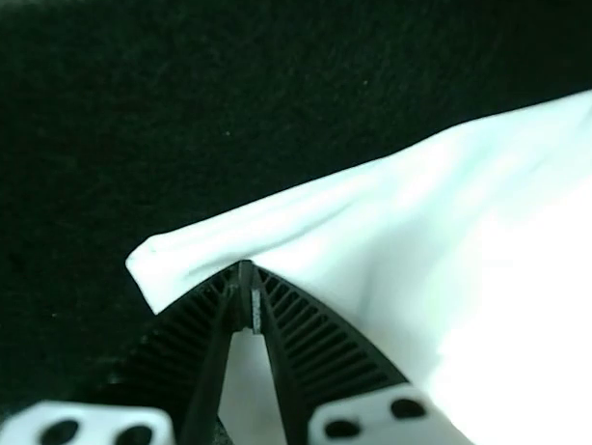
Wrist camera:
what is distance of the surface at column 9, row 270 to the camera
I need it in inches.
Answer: Close to 4.6 inches.
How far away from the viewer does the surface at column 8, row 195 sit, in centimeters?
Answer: Close to 10.9 centimeters.
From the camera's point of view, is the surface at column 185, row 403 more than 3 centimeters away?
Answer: yep
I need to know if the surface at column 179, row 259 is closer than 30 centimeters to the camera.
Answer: yep
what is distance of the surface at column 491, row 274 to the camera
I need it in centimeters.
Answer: 14.8 centimeters, roughly.
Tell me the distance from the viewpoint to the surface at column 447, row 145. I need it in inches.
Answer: Roughly 5.3 inches from the viewpoint.
